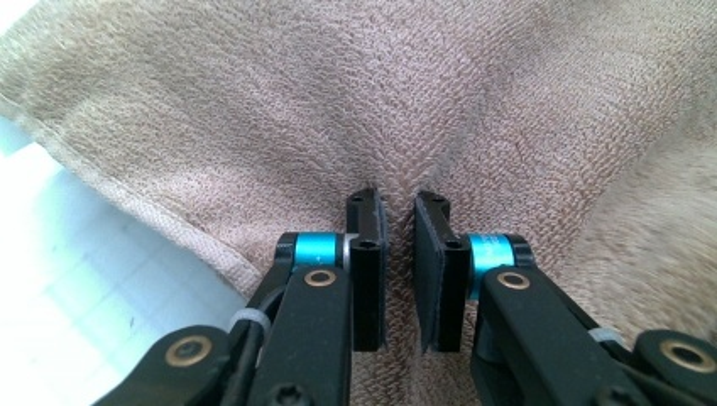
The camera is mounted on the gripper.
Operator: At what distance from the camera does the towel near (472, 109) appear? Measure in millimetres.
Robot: 138 millimetres
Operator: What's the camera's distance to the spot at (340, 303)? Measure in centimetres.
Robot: 6.5 centimetres
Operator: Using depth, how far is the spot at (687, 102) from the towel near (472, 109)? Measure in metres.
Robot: 0.095 metres
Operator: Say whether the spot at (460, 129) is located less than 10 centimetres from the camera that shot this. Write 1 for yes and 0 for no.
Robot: 0
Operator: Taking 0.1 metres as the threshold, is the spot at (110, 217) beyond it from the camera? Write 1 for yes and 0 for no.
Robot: 1
